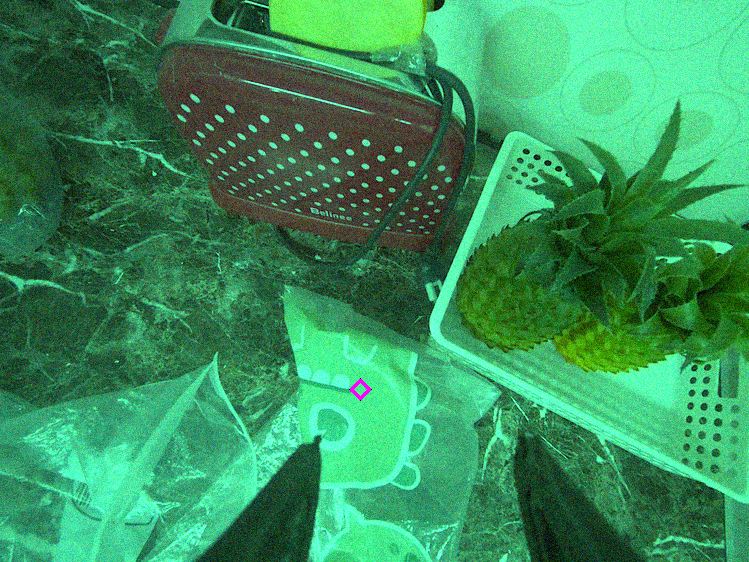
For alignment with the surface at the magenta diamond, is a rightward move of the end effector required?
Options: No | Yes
No
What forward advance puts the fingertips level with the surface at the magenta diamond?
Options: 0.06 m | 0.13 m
0.13 m
